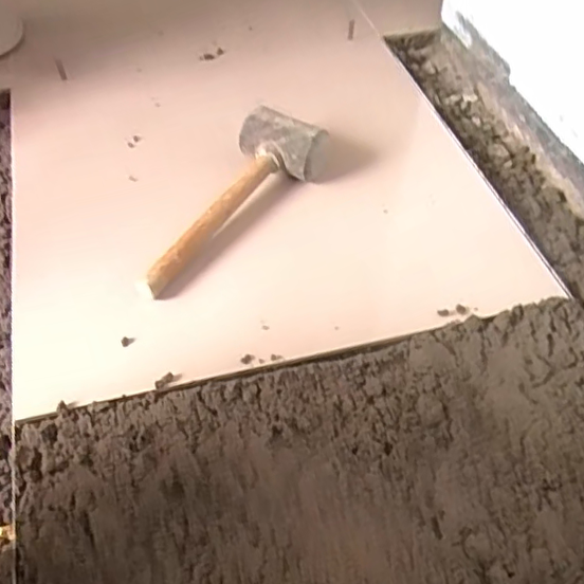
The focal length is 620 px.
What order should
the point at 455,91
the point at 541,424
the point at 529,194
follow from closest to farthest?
the point at 541,424 → the point at 529,194 → the point at 455,91

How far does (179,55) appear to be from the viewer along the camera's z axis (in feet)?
3.27

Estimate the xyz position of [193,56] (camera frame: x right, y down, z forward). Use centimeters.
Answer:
(-15.6, -36.6, 99.3)

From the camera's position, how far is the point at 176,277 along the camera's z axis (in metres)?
0.69

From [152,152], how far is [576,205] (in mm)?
578

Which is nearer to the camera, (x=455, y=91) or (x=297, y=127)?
(x=297, y=127)

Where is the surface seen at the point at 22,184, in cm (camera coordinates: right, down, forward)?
(-37.4, -14.7, 86.2)

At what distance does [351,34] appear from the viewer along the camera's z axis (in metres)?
1.08

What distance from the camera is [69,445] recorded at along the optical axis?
0.57 m

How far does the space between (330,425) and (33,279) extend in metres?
0.49

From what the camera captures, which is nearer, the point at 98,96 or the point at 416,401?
the point at 416,401

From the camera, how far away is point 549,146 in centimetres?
87.8

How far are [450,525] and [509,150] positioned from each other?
58.2 centimetres

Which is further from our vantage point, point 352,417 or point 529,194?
point 529,194

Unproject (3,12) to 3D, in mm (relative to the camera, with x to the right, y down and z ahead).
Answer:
(-403, -388, 879)

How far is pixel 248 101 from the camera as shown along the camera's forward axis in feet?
3.03

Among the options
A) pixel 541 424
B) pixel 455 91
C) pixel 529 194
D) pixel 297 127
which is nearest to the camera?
pixel 541 424

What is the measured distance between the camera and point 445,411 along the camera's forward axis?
60.2 centimetres

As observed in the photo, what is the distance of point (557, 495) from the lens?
54.8cm

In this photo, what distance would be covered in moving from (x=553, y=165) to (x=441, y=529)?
0.56 metres

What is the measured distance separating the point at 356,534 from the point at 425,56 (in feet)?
2.79

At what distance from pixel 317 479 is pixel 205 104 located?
23.87 inches

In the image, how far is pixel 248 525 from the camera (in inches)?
20.73
